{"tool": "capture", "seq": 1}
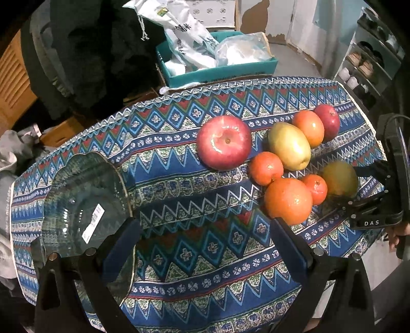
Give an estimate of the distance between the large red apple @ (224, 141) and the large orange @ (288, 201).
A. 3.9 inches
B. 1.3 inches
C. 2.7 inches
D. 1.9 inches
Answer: A. 3.9 inches
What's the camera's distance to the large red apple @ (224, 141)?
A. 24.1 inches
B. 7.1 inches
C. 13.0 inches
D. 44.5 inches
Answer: B. 7.1 inches
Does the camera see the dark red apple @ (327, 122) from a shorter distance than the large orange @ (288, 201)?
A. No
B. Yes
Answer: A. No
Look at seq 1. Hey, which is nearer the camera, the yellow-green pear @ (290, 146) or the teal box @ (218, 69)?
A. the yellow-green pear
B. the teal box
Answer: A. the yellow-green pear
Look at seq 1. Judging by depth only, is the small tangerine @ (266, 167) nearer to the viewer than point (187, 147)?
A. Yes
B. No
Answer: A. Yes
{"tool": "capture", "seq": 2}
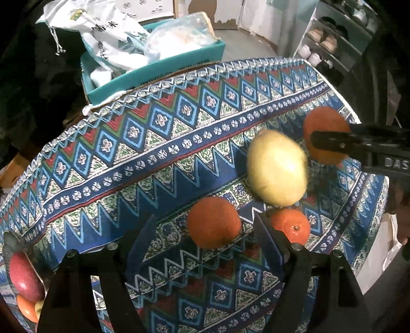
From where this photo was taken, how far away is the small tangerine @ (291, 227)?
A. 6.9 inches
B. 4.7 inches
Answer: B. 4.7 inches
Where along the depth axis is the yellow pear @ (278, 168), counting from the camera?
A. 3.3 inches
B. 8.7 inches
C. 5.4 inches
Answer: C. 5.4 inches
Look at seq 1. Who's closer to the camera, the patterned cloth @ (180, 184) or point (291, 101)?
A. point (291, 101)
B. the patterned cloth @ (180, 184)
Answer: B. the patterned cloth @ (180, 184)
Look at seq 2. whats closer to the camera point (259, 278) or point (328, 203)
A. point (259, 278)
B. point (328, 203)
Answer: A. point (259, 278)
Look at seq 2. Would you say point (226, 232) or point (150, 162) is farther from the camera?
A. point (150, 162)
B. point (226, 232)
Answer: A. point (150, 162)
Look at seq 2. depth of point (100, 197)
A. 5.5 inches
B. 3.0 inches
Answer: A. 5.5 inches
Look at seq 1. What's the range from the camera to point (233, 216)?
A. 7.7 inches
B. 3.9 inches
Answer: A. 7.7 inches
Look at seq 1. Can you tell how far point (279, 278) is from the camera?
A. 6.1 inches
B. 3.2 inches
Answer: A. 6.1 inches
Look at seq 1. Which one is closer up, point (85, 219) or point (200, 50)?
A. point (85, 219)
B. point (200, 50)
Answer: A. point (85, 219)
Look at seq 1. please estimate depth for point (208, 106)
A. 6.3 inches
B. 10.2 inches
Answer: B. 10.2 inches
